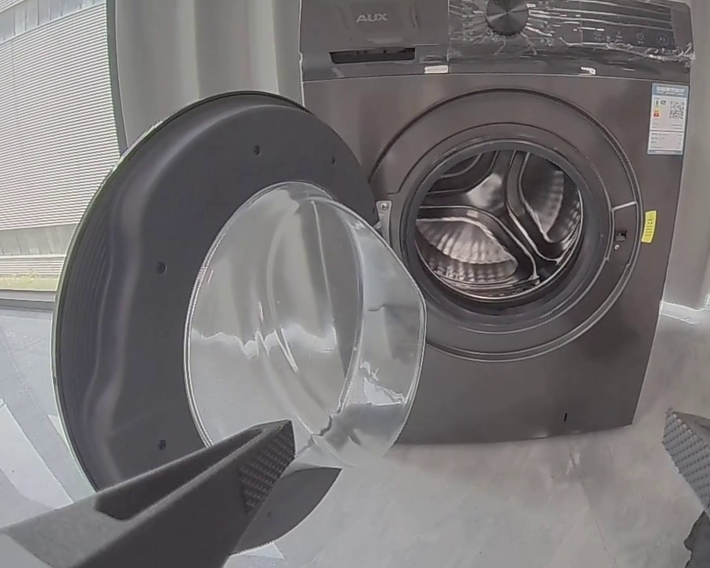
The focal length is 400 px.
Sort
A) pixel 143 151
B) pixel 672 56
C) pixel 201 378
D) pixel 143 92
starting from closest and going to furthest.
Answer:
pixel 143 151 → pixel 201 378 → pixel 672 56 → pixel 143 92

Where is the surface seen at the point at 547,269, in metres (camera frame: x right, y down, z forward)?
(0.360, -0.020, 0.686)

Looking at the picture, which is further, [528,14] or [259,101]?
[528,14]

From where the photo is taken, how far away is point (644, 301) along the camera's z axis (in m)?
0.56

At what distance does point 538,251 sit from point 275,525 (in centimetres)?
74.1

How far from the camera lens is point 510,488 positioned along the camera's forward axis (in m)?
0.68

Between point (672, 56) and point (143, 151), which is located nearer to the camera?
point (143, 151)

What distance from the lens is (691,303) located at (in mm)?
984

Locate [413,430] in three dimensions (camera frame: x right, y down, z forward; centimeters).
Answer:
(10.9, 30.3, 79.6)

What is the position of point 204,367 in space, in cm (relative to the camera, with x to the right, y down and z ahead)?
(-11.4, 6.3, 30.2)

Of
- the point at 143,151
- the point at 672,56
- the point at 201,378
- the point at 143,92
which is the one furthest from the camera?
the point at 143,92

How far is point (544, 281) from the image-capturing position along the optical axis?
660 millimetres

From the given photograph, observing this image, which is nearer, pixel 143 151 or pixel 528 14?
pixel 143 151

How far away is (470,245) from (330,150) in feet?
1.70

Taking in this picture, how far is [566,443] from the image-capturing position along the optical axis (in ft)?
2.40

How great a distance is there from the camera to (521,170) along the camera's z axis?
0.77 meters

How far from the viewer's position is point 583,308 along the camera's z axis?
59.9cm

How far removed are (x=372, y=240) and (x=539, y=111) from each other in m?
0.30

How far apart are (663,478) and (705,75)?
3.452 ft

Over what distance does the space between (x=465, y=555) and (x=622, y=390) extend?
16.89 inches

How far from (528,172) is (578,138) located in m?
0.30

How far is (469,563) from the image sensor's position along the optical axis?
1.869ft

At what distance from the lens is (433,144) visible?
0.54 metres
